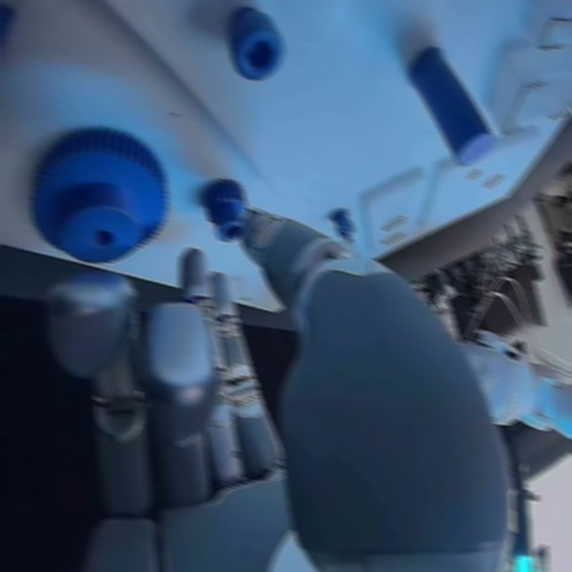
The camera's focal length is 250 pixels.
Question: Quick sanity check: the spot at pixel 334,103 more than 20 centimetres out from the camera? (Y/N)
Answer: N

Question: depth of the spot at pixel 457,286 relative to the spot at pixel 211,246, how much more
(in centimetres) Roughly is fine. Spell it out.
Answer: fifty-five centimetres

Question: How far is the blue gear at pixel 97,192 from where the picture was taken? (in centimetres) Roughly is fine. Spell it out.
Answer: eight centimetres

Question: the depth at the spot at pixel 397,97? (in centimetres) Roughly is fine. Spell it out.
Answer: ten centimetres

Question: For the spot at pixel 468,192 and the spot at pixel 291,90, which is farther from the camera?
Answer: the spot at pixel 468,192

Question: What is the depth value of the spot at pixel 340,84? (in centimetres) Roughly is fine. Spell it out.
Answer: nine centimetres

